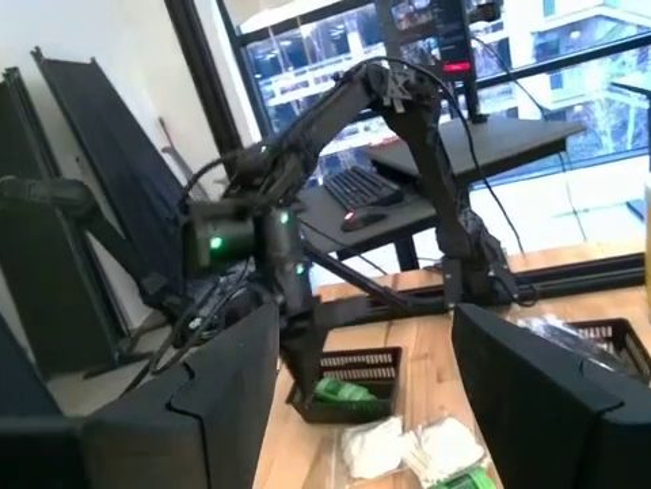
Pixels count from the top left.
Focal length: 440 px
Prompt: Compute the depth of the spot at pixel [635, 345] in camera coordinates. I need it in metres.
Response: 0.529

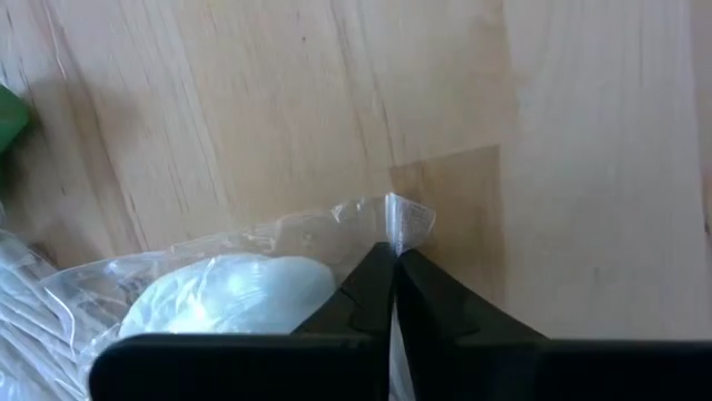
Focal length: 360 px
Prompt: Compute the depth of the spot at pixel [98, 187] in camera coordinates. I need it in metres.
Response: 0.111

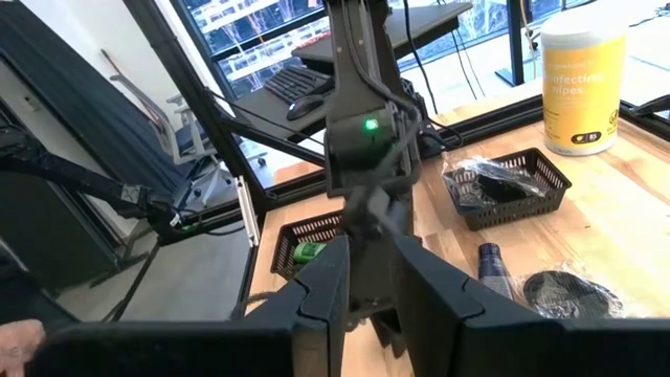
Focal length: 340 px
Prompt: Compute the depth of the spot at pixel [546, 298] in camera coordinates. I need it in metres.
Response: 0.391

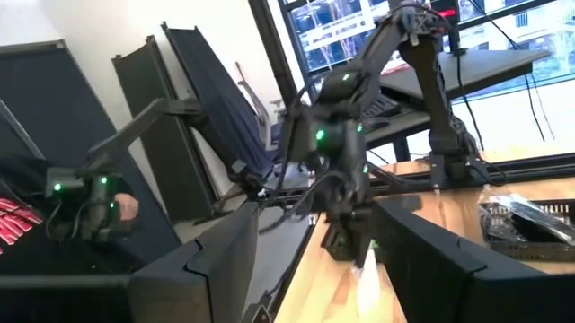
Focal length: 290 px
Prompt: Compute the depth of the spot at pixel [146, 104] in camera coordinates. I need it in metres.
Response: 2.750

